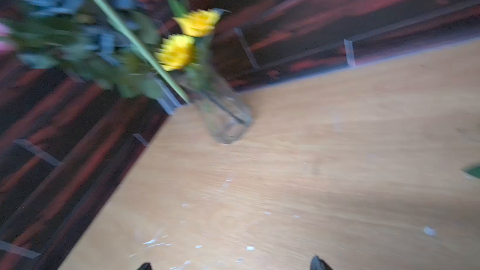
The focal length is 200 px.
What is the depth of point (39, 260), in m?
0.578
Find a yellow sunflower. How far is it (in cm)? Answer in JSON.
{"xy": [175, 54], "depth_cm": 36.0}
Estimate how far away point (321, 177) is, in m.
0.308
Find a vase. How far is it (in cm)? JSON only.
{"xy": [225, 113], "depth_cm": 44.4}
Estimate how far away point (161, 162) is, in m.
0.600
